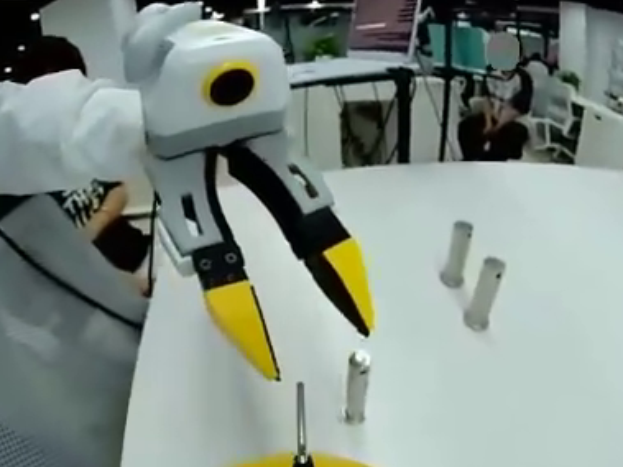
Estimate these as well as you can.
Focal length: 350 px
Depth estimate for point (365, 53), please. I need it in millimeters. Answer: 751 millimeters.
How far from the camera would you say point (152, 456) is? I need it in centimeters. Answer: 18.7 centimeters.
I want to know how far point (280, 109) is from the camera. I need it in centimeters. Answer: 18.4 centimeters.
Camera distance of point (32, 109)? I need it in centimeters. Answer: 19.7 centimeters.
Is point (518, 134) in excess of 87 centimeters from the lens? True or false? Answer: True.
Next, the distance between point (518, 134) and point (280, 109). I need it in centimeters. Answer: 235.6 centimeters.
